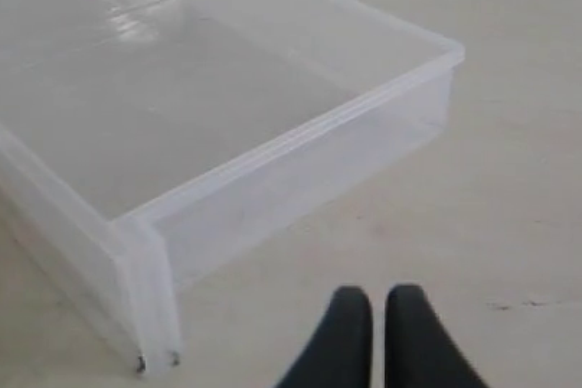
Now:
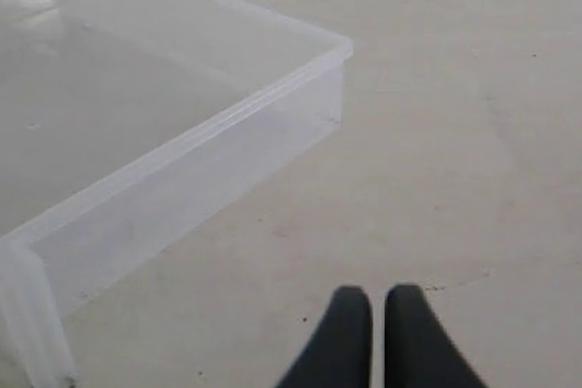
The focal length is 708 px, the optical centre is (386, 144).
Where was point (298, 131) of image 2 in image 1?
[402, 134]
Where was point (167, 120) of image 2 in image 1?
[275, 113]
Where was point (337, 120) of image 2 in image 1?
[440, 125]
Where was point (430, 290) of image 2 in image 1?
[526, 306]
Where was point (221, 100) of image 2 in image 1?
[326, 97]
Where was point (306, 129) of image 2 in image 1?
[409, 132]
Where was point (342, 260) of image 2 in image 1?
[438, 266]
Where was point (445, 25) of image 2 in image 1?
[553, 37]
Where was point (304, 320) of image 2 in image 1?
hidden
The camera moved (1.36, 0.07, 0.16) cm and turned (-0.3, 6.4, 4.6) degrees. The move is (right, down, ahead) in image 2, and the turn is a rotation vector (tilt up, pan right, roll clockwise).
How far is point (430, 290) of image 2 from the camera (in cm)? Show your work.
Same point in image 1: (526, 306)
Lens distortion: small
Without the rotation = (526, 306) rotated by (0.3, -6.4, -4.6) degrees = (457, 291)
Shift in x = 457 - 430 = 27 px
Pixels from centre = 457 - 386 = 71 px
Depth = (focal length * move right - pixels from centre * move ahead) / shift = (708 * 1.36 - 71 * 0.16) / 27 = (962.88 - 11.36) / 27 = 951.52 / 27 = 35.2 cm
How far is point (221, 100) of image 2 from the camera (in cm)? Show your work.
Same point in image 1: (326, 97)
Lens distortion: small
Without the rotation = (326, 97) rotated by (0.3, -6.4, -4.6) degrees = (241, 101)
Shift in x = 241 - 221 = 20 px
Pixels from centre = 241 - 386 = -145 px
Depth = (focal length * move right - pixels from centre * move ahead) / shift = (708 * 1.36 - (-145) * 0.16) / 20 = (962.88 - (-23.2)) / 20 = 986.08 / 20 = 49.3 cm
